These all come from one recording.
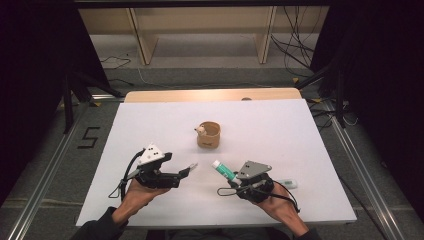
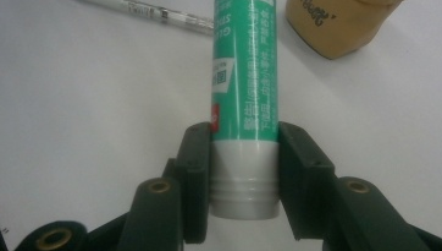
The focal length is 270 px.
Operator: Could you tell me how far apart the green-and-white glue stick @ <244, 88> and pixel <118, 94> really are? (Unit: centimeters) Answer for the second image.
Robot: 13.9 cm
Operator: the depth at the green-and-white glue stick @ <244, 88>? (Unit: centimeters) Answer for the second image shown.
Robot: 7.8 cm
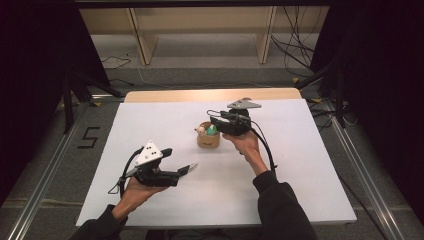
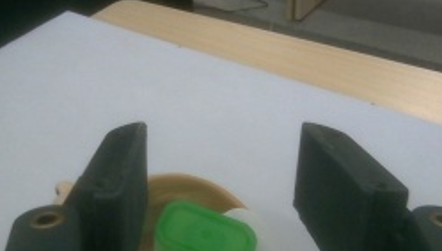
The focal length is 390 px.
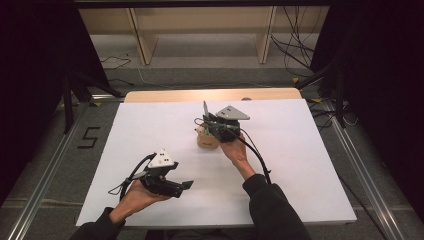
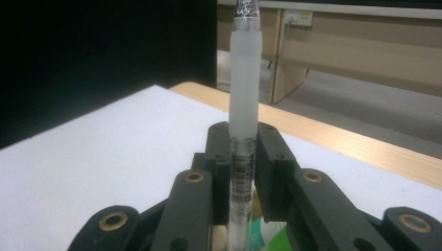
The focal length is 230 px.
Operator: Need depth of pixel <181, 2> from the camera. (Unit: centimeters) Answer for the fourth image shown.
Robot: 142.1 cm
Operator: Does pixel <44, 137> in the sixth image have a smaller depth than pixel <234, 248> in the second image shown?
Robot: no
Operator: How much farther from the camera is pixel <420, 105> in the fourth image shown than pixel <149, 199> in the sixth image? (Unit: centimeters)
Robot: 8.9 cm
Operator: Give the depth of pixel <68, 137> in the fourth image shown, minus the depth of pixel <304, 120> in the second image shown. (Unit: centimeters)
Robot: 11.0 cm
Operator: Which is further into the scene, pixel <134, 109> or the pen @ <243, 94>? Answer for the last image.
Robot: pixel <134, 109>
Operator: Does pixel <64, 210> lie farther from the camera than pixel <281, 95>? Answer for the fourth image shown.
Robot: no
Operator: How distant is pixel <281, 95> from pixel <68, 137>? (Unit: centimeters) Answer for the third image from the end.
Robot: 18.3 cm
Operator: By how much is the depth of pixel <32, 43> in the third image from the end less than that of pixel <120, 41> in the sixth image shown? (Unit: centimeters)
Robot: 36.3 cm
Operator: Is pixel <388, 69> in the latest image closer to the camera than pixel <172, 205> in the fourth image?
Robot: no
